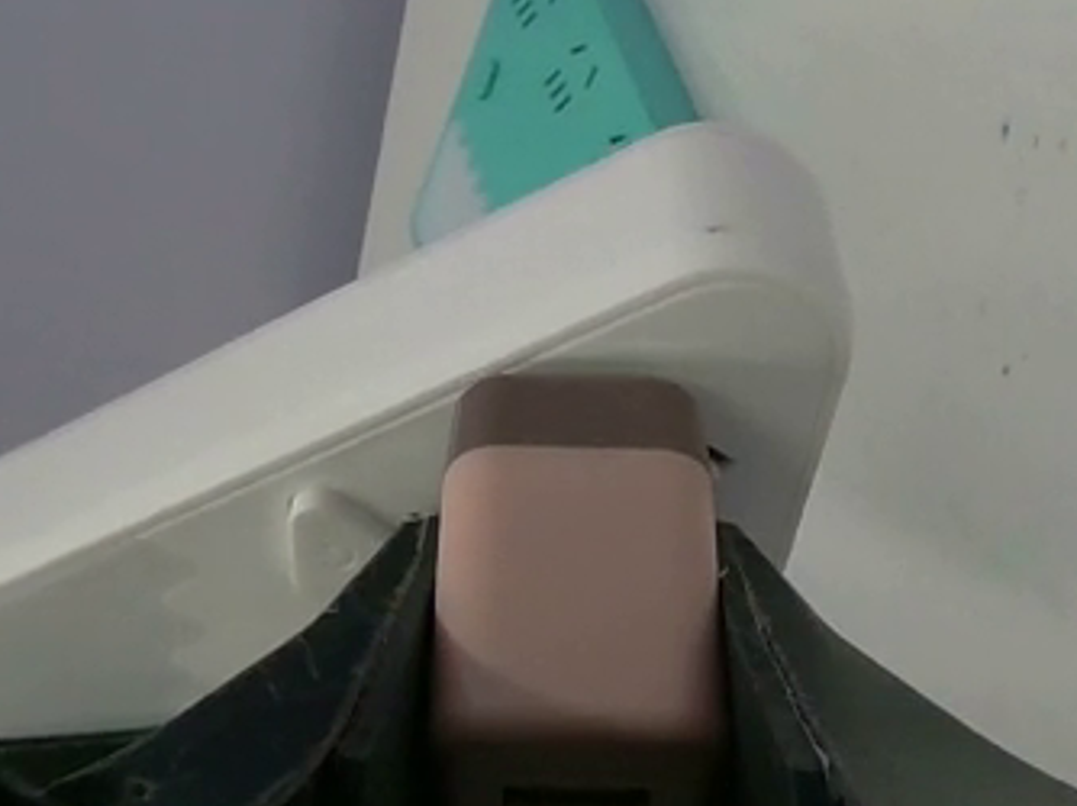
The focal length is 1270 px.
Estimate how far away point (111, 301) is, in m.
0.615
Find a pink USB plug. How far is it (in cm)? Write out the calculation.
Pixel: (575, 707)
Opposite edges: (433, 660), (720, 660)
Apparent size = 720 - 433 = 287 px
Real size ≈ 2.5 cm
Depth = focal length · real size / apparent size = 1270 · 2.5 / 287 = 11.1 cm
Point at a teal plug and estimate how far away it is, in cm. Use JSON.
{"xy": [575, 78], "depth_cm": 43.1}
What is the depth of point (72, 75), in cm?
57.0
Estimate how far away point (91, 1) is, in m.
0.565
